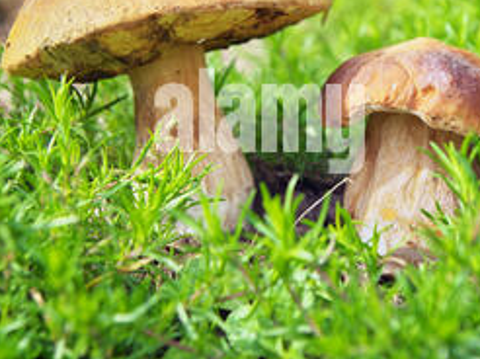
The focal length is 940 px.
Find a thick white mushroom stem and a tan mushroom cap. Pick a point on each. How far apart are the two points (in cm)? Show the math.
Thick white mushroom stem: at (190, 125), depth ≈ 38.6 cm
Tan mushroom cap: at (157, 2), depth ≈ 31.8 cm
Difference across the image ≈ 4.1 cm
Depth difference = 38.6 - 31.8 = 6.8 cm
Total distance = √(difference across the image² + depth difference²) = √(4.1² + 6.8²) = 7.9 cm
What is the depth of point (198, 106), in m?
0.388
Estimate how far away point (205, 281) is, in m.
0.293
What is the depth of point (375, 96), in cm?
33.9
